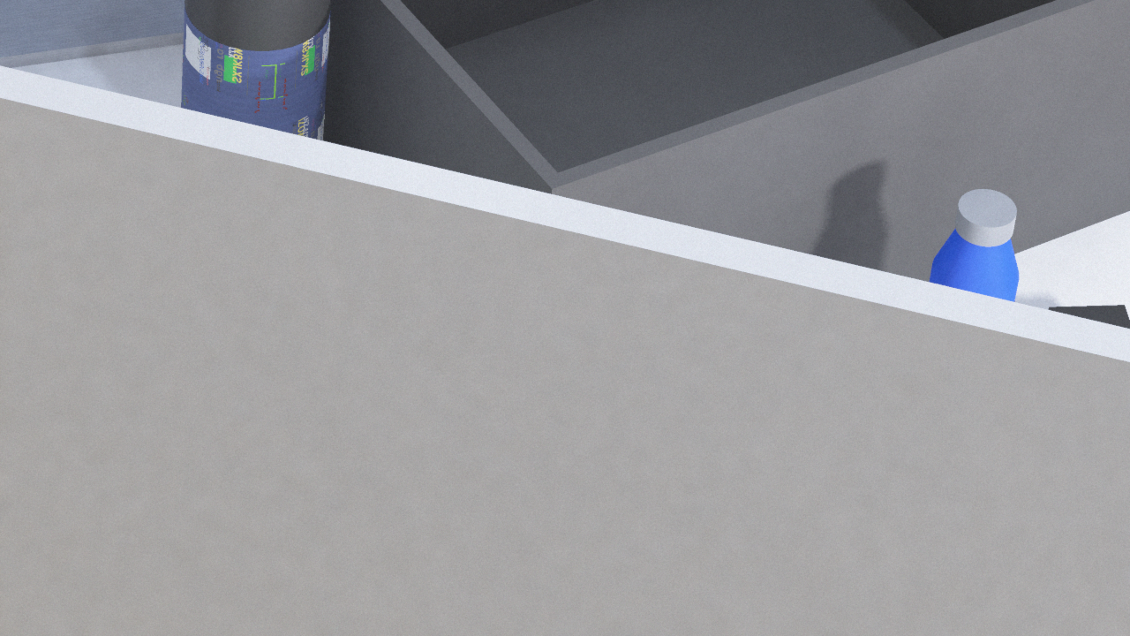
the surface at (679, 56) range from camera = 2.64 m
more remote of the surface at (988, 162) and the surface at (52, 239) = The surface at (988, 162)
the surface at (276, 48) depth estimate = 2.38 m
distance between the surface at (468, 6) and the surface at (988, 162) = 0.33 m
